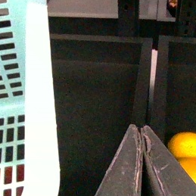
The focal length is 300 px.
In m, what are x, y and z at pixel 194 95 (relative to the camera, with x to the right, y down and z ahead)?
(0.225, -0.006, 0.690)

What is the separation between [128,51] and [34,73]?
1.927 ft

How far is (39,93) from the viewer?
7.88 inches

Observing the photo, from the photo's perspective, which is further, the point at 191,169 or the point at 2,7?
the point at 191,169

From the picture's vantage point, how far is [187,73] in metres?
0.75

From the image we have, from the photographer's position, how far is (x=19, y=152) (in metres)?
0.38

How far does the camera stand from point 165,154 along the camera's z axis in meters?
0.08

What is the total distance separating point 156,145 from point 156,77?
23.33 inches

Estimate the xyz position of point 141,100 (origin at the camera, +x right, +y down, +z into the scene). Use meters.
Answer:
(0.089, 0.004, 0.623)

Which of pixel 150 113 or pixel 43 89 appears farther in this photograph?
pixel 150 113

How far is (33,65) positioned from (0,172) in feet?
0.65

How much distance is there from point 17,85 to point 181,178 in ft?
1.21

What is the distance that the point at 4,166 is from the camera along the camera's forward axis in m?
0.37

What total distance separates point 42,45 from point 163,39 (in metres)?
0.58

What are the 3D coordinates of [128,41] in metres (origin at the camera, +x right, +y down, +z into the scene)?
(0.078, -0.145, 0.764)

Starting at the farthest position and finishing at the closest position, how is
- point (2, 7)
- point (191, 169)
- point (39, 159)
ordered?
point (191, 169) → point (2, 7) → point (39, 159)

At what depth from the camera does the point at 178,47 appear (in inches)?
29.47

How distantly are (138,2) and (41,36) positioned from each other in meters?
0.58

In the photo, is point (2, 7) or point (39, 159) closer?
point (39, 159)

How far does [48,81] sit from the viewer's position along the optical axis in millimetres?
207

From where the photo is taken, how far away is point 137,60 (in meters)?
0.79

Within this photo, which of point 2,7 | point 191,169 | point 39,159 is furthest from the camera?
point 191,169

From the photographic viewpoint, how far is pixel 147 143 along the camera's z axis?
0.288 ft
